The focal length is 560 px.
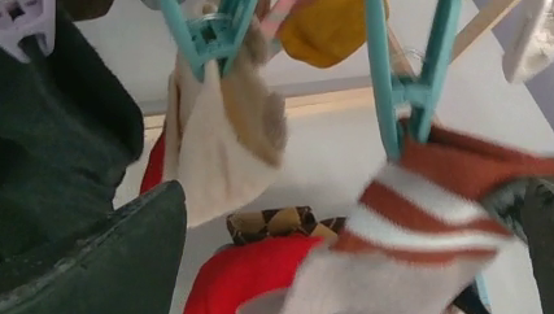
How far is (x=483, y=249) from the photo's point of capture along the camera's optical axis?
0.185 metres

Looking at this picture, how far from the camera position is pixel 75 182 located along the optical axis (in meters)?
0.258

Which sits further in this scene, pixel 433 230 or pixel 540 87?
pixel 540 87

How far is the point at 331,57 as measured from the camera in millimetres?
614

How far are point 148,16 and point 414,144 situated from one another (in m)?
0.586

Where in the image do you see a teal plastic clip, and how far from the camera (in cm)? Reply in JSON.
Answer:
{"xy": [409, 94], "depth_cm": 17.3}

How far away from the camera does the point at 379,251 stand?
18.7 centimetres

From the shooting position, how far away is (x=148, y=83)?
66.3 centimetres

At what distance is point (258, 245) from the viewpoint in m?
0.482

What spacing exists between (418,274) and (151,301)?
97 millimetres

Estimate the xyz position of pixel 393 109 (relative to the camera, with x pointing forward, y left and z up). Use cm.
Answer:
(17.7, -3.8, 1.5)

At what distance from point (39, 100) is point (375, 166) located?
0.550 m

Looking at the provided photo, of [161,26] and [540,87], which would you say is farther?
[540,87]

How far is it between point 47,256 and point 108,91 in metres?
0.129

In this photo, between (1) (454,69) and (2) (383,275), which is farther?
(1) (454,69)

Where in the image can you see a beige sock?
(216, 135)

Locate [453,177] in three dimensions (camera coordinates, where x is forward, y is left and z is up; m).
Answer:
(0.177, -0.058, -0.007)

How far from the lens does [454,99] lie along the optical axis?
2.751ft

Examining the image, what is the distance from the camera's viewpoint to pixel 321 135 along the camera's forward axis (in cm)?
71.7
